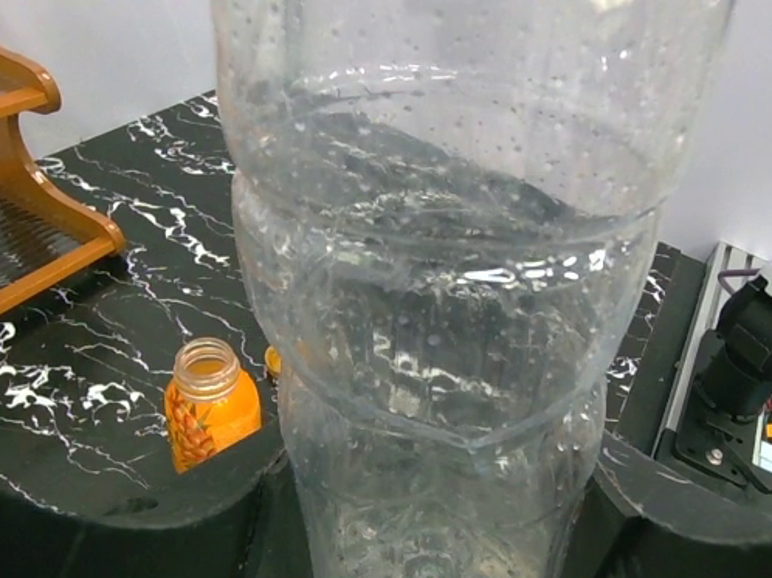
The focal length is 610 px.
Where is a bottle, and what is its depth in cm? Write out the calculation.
Location: (211, 397)
Opposite edges: (167, 417), (246, 373)
Size in the image = √((246 - 167)² + (417 - 373)²) = 90 px
Real size ≈ 5.8 cm
Depth = focal length × real size / size in the image = 610 × 5.8 / 90 = 39.3 cm
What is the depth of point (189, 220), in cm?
66.2
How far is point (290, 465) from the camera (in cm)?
9.7
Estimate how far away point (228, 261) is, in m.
0.625
